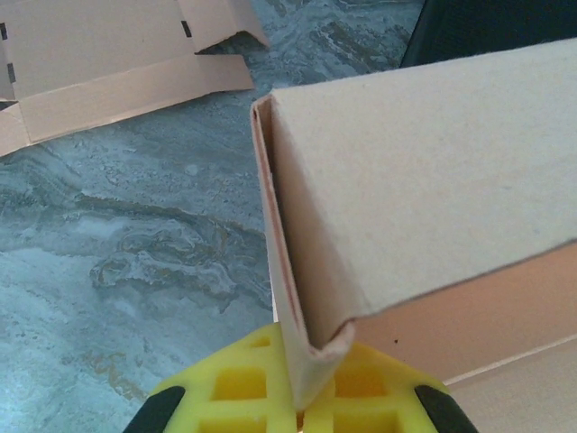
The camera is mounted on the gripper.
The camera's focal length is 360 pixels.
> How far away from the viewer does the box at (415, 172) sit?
5.9 centimetres
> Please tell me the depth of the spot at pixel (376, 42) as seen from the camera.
34.8 centimetres
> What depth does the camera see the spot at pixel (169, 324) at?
24.9 centimetres
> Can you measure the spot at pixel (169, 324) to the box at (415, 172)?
23.4 centimetres
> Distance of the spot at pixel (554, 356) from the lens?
13.1 centimetres
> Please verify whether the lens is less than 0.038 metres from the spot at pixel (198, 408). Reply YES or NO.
NO
